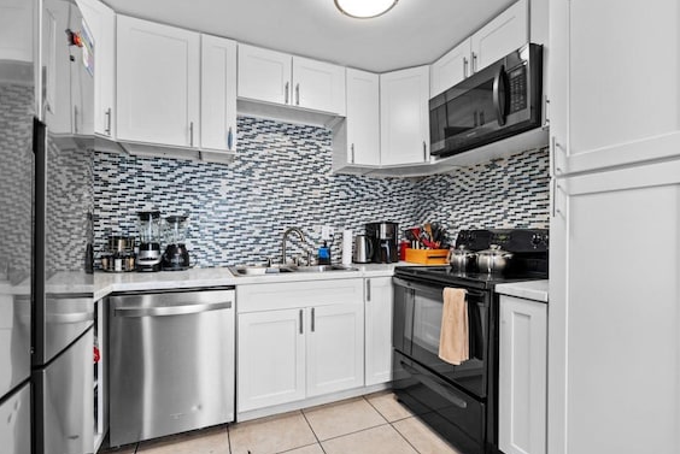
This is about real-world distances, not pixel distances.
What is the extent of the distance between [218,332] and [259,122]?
1637mm

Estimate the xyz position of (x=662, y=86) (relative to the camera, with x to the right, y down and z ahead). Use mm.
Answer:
(973, -425, 1093)

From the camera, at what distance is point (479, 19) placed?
2.19 m

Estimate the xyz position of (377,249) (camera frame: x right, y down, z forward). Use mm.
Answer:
(314, 195, 2943)

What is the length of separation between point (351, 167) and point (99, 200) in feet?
5.89

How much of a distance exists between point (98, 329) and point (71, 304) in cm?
84

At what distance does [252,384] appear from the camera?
2.07 m

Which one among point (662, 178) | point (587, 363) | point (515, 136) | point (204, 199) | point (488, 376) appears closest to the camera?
point (662, 178)

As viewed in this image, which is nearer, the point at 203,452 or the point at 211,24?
the point at 203,452

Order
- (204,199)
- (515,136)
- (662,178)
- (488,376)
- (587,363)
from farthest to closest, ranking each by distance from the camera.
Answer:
(204,199)
(515,136)
(488,376)
(587,363)
(662,178)

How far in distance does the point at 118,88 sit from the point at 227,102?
0.61 metres

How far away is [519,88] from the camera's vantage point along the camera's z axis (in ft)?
6.16

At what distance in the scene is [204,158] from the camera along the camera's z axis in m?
2.52

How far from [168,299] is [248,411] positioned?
85 centimetres

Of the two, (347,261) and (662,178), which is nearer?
(662,178)

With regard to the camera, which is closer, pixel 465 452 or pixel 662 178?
pixel 662 178

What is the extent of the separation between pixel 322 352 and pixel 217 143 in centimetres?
152

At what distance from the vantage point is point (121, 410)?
1.76 meters

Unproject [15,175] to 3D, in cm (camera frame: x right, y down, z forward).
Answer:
(-67, -11, 71)

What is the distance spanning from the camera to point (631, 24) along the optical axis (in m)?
1.18

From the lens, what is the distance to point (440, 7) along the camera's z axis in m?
2.08

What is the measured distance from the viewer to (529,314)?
152cm

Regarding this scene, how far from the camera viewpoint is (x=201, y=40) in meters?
2.26
